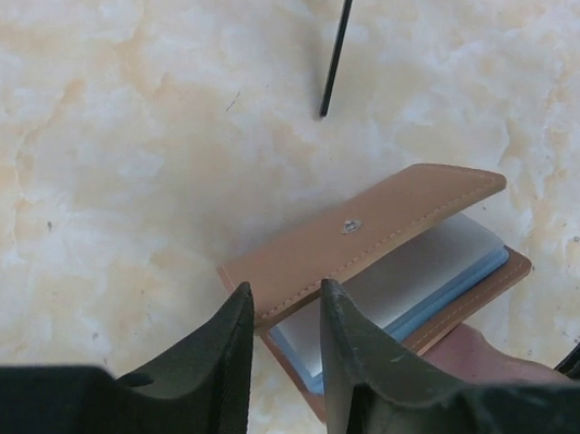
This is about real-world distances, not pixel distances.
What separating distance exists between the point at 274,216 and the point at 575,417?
0.199m

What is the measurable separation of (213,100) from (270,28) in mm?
52

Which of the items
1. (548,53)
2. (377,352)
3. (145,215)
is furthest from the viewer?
(548,53)

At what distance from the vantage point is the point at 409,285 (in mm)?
189

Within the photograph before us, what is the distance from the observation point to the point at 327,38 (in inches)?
10.02

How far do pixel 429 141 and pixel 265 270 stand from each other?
0.396ft

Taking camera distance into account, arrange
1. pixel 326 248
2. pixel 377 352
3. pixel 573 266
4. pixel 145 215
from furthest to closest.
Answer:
1. pixel 573 266
2. pixel 145 215
3. pixel 326 248
4. pixel 377 352

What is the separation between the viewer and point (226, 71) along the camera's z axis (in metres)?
0.243

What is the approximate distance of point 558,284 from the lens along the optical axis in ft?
0.783

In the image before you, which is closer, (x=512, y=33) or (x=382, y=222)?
(x=382, y=222)

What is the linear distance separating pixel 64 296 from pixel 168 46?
0.435 feet

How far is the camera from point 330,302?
0.125 metres

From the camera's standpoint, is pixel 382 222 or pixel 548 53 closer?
pixel 382 222

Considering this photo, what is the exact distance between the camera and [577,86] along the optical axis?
0.268m

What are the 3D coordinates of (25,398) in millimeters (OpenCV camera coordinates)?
(-18, 13, 32)

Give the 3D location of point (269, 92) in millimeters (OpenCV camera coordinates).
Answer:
(-11, -64, 243)

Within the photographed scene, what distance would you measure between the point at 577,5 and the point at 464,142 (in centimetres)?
12.0

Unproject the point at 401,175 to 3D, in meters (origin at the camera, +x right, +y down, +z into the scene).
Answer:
(0.055, -0.021, 0.234)

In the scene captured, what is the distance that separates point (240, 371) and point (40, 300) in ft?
0.538

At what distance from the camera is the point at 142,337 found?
208 millimetres

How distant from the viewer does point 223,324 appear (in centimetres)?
10.2

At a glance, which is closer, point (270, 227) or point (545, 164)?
point (270, 227)

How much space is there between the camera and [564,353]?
0.231m
